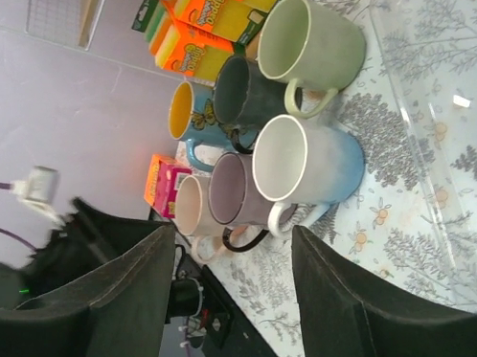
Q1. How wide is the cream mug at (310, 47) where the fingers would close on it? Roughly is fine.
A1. 12 cm

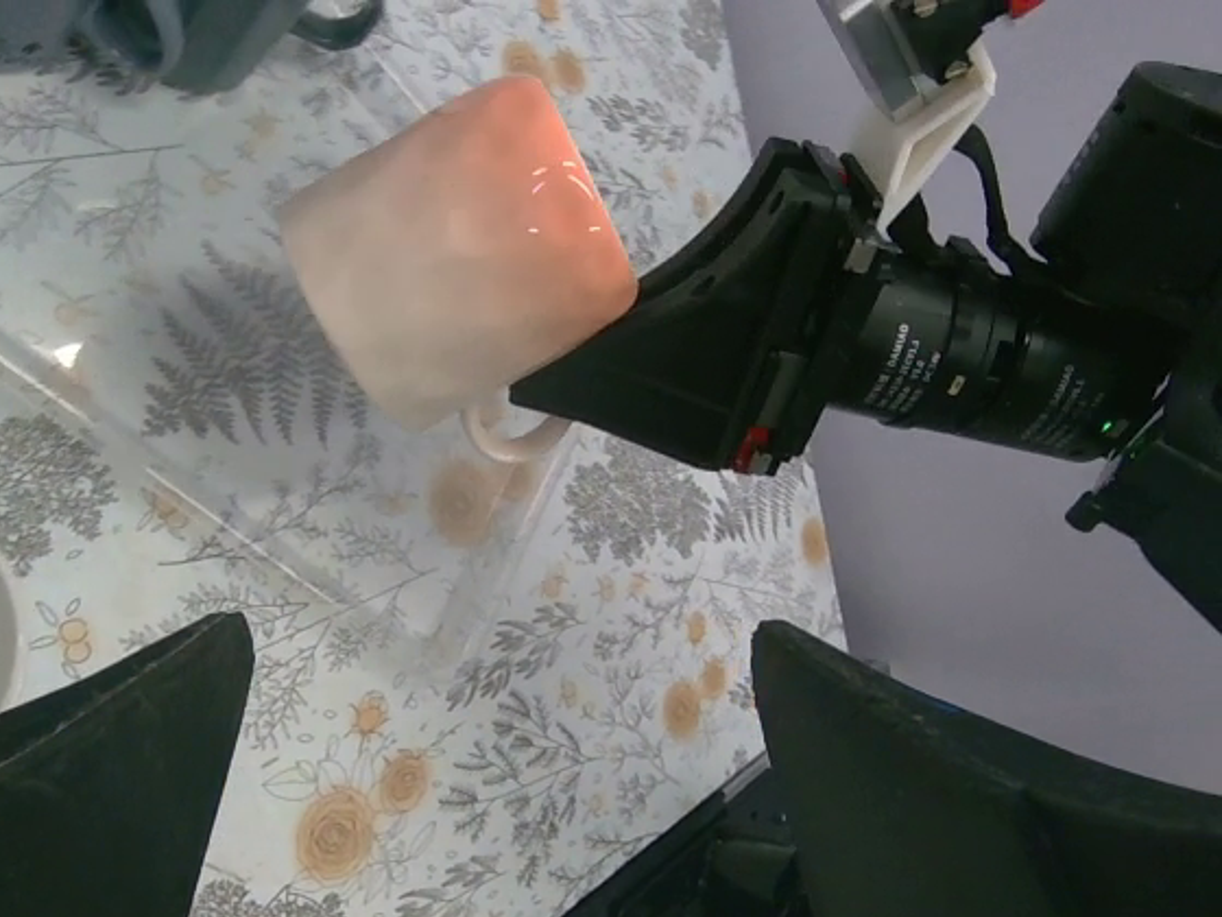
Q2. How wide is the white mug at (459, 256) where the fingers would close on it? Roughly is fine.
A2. 9 cm

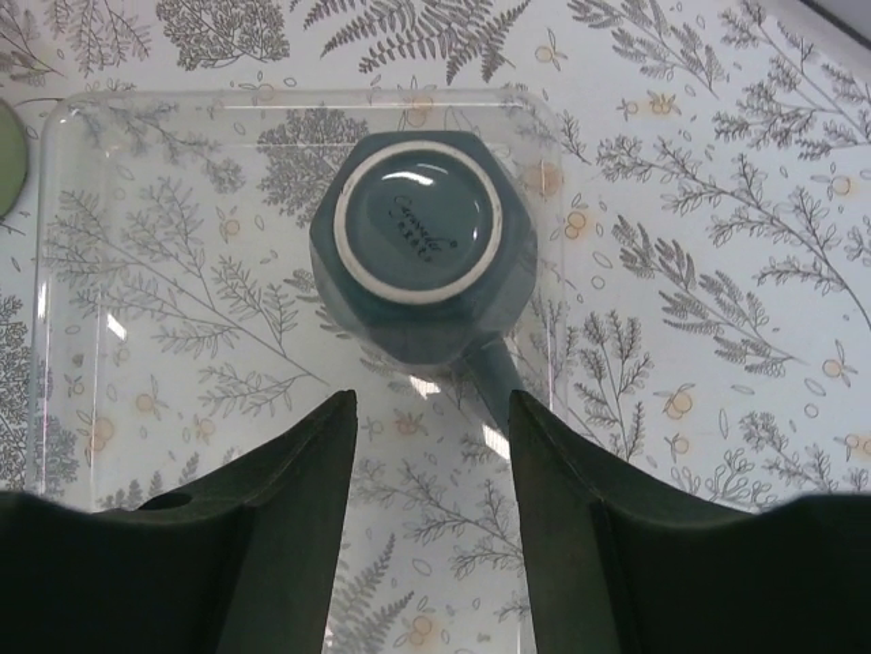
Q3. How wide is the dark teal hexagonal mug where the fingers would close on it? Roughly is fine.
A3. 7 cm

